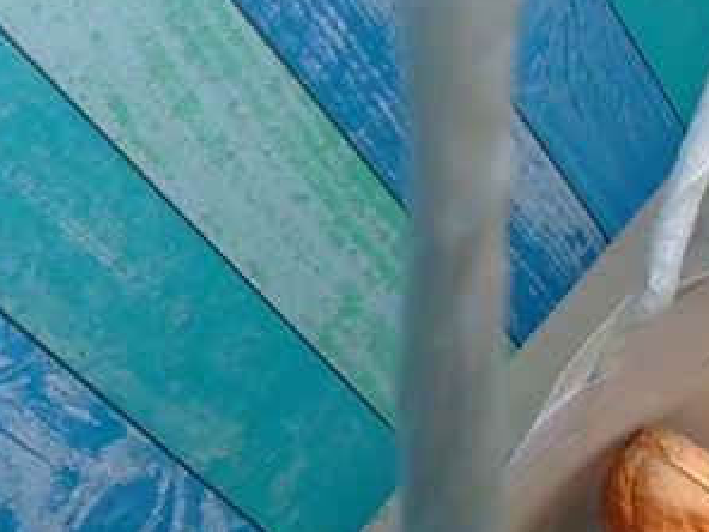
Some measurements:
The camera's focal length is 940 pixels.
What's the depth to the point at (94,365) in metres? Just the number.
0.490
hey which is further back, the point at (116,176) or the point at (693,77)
point at (693,77)
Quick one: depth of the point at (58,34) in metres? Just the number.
0.455
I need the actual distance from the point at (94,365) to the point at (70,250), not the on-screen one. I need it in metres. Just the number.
0.061
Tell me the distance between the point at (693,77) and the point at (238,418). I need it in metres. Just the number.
0.374
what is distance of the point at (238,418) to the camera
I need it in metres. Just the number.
0.528
